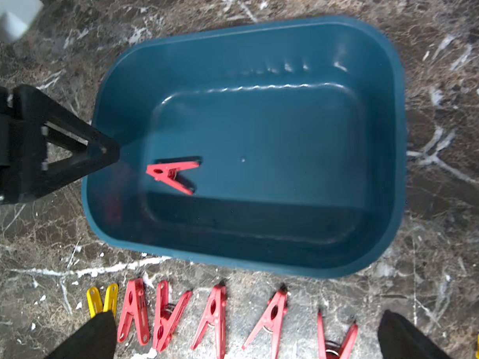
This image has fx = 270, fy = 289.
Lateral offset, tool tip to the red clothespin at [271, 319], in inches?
right 0.8 in

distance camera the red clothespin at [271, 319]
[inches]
about 8.5 in

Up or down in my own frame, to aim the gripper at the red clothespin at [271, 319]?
down

